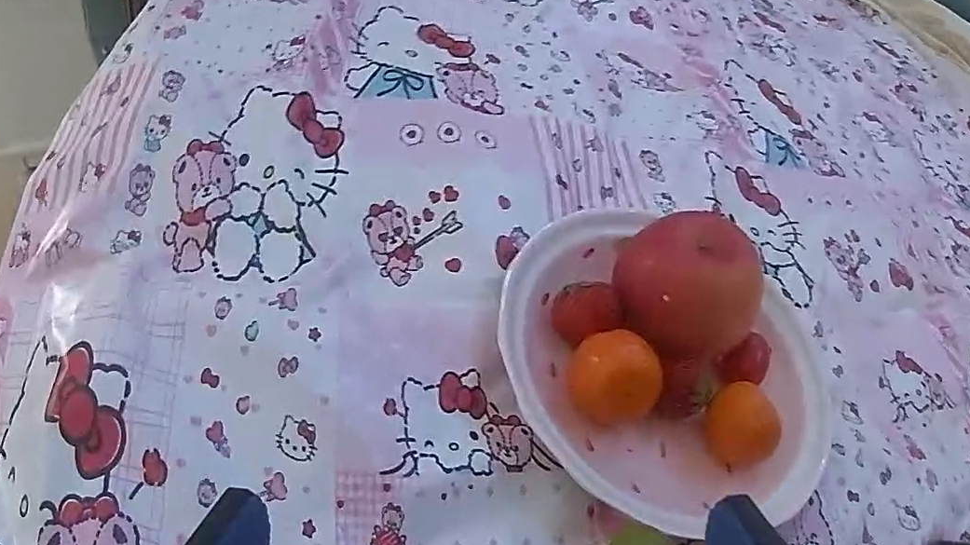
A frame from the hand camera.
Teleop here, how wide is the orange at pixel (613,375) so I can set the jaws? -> About 0.044 metres
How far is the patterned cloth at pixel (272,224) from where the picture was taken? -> About 0.271 metres
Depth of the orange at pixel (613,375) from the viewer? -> About 0.251 metres
